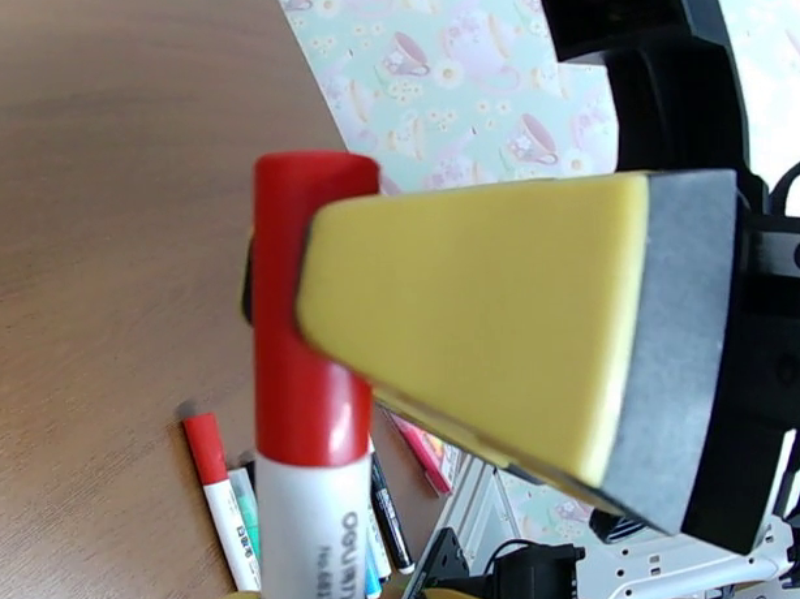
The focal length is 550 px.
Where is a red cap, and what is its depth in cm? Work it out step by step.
Pixel: (203, 430)
Opposite edges: (198, 416), (217, 482)
Size in pixels = √((217 - 198)² + (482 - 416)²) = 69 px
True size ≈ 3.7 cm
Depth = focal length · true size / size in pixels = 550 · 3.7 / 69 = 29.5 cm
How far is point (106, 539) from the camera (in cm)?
22.5
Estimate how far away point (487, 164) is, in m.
0.631
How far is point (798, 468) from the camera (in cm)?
7.3
